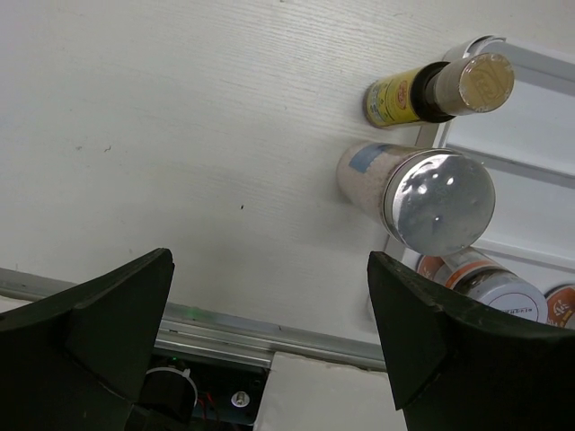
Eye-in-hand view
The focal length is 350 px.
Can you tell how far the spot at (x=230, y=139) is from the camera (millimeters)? 318 millimeters or so.
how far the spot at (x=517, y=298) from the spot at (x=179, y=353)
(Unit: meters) 0.312 meters or so.
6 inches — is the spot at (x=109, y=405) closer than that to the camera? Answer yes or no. Yes.
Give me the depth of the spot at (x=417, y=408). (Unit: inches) 3.7 inches, roughly.
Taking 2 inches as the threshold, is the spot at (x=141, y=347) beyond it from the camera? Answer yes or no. Yes.
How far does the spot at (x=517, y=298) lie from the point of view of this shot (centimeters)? I'd estimate 25.4 centimeters.
